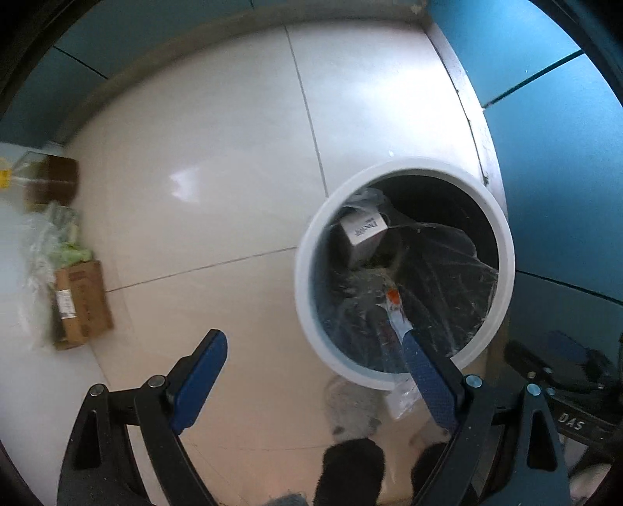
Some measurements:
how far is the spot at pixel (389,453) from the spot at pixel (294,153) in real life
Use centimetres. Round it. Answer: I get 85 centimetres.
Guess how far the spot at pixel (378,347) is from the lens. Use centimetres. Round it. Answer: Roughly 26 centimetres.
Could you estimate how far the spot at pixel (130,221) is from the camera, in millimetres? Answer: I'd estimate 453 millimetres.
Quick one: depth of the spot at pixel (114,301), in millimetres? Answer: The camera is 484 millimetres from the spot at pixel (114,301).
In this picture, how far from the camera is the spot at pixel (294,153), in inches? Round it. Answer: The depth is 17 inches.
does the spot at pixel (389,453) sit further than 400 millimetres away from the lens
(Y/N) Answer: Y.
